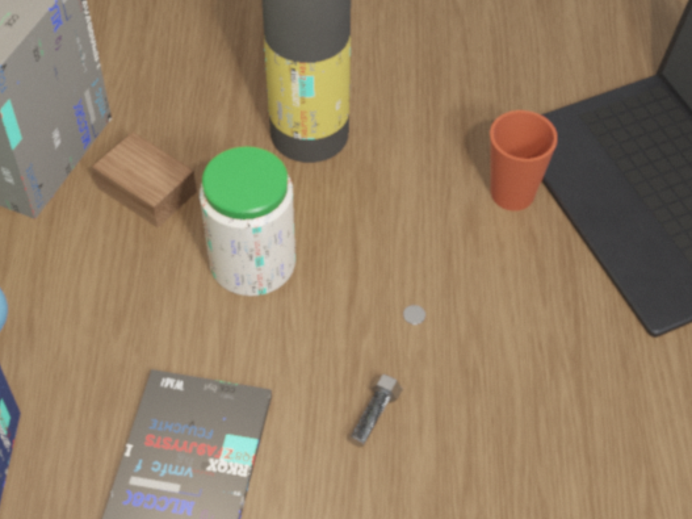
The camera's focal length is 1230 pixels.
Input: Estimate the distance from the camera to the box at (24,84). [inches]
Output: 46.9
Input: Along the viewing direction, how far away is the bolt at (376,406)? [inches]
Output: 45.6
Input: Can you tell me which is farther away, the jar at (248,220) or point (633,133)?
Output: point (633,133)
